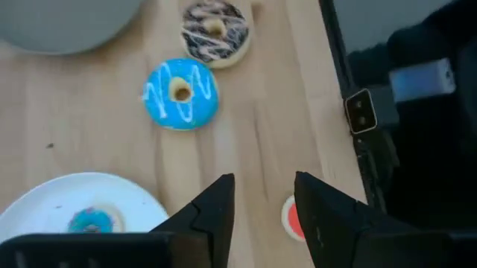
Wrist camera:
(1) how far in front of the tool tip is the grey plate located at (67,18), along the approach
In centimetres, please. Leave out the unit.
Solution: 21.8
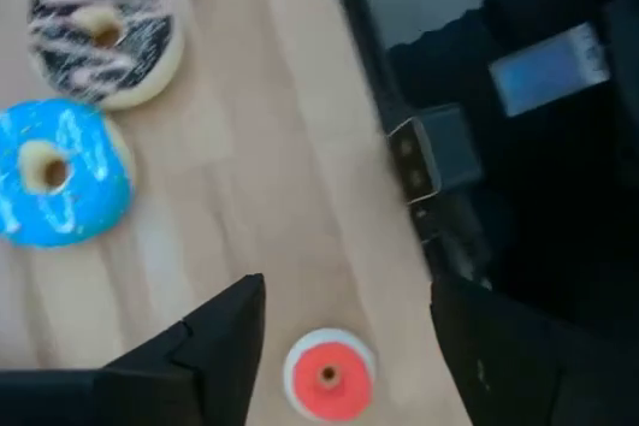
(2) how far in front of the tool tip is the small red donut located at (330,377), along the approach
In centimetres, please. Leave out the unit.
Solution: 6.7
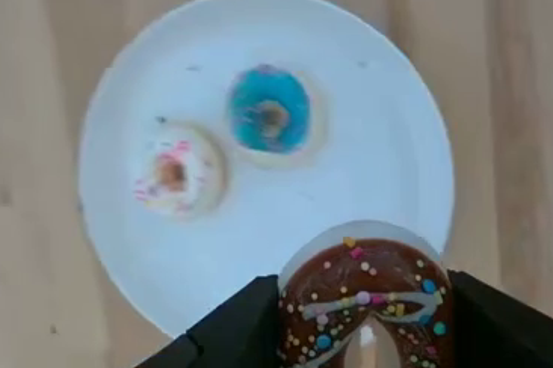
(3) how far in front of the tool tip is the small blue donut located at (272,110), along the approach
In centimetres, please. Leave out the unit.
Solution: 14.7
